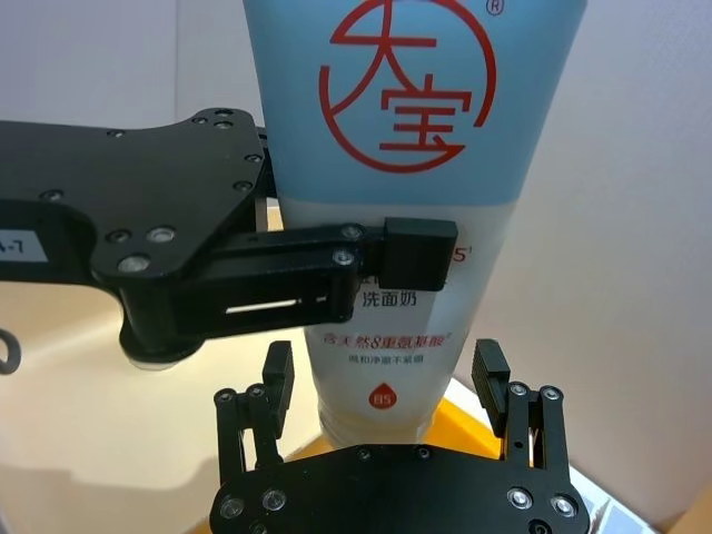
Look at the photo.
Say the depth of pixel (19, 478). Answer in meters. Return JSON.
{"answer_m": 0.287}

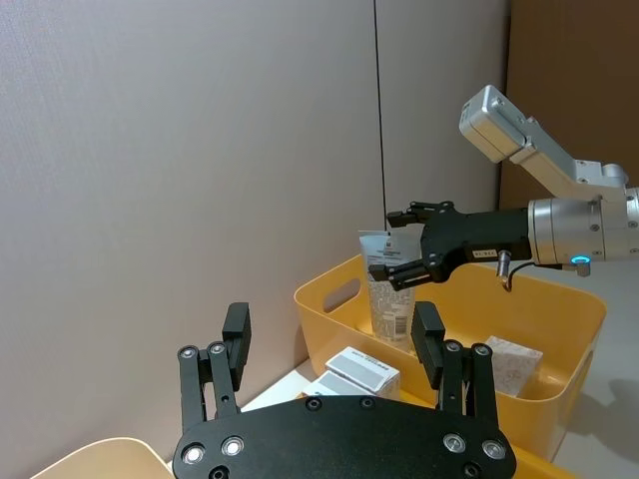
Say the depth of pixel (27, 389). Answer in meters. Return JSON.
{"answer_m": 0.311}

